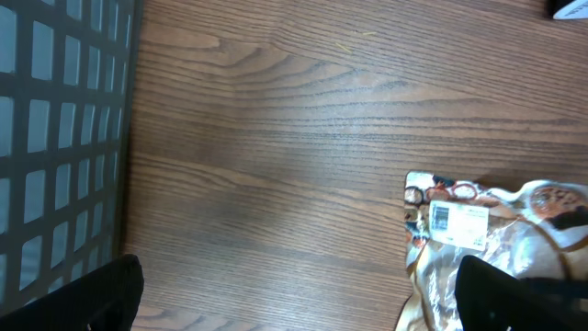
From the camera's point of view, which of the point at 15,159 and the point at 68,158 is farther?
the point at 68,158

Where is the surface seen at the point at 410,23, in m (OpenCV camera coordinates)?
(0.112, -0.140, 0.289)

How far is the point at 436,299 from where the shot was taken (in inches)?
12.70

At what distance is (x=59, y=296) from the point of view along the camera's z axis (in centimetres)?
6.6

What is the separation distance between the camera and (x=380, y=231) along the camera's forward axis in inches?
12.45

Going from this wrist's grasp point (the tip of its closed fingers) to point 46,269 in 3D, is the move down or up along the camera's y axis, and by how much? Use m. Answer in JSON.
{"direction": "down", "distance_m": 0.028}

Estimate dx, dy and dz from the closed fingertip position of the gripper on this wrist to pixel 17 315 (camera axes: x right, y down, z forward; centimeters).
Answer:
(-5.4, -0.4, -3.6)

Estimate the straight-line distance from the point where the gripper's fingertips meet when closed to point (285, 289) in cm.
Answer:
24.6

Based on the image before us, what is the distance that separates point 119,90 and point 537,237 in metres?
0.412

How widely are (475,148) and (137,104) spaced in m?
0.344

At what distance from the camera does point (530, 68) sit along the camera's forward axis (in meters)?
0.300

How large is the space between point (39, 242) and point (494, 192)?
1.256 feet

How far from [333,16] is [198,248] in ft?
0.881

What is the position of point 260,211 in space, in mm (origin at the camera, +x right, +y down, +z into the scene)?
(-36, 45, 307)

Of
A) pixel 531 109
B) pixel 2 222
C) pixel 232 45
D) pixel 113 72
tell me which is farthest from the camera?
pixel 531 109

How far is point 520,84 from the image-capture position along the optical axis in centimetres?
30.1

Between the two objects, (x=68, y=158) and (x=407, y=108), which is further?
(x=407, y=108)

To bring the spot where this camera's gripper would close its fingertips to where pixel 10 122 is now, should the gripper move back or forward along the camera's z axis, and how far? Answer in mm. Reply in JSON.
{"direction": "forward", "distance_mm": 40}

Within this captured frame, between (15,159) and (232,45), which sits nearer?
(15,159)

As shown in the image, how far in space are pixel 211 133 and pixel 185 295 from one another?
0.175m

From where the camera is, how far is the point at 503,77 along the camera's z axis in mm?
300

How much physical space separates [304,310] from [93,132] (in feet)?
0.866

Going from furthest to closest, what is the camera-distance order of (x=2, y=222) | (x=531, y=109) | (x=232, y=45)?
1. (x=531, y=109)
2. (x=232, y=45)
3. (x=2, y=222)

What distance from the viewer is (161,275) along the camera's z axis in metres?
0.313

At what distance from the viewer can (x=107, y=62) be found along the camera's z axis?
0.219m

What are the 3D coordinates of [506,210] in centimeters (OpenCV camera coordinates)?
(21.5, 4.4, 30.1)

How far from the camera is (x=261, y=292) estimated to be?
1.050 ft
